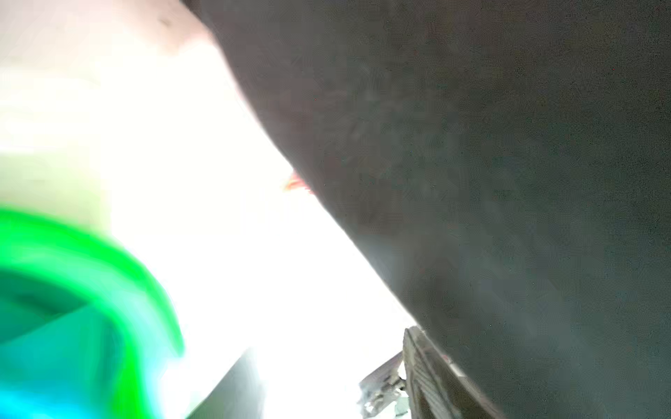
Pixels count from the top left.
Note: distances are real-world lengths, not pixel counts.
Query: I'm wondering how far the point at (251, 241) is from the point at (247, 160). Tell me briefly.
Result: Close to 63 millimeters.
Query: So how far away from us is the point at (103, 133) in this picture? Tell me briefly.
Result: Around 140 millimeters.
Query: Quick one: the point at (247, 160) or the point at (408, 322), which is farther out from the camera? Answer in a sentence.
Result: The point at (408, 322) is more distant.
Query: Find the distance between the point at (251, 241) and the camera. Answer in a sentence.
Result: Its depth is about 199 millimeters.
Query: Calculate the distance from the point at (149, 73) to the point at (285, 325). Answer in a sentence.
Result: It comes to 218 millimeters.
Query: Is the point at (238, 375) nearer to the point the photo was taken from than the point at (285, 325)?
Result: Yes
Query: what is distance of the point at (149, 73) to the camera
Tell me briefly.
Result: Looks like 146 millimeters.
